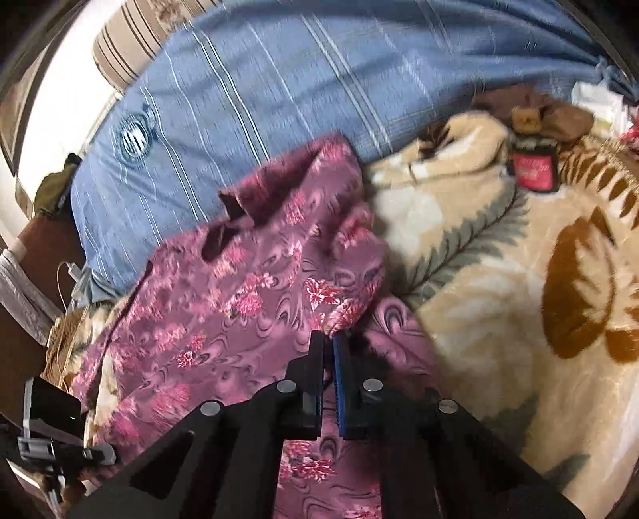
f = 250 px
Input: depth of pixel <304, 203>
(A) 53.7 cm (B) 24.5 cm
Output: B
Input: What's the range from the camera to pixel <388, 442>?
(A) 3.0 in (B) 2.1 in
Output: B
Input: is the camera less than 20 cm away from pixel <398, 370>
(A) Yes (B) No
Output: A
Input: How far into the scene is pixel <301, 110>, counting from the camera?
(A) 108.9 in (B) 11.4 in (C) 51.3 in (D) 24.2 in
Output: B
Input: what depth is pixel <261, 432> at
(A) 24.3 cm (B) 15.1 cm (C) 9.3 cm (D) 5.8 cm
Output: D
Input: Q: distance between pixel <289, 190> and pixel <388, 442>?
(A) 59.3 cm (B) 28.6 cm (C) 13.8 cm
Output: B
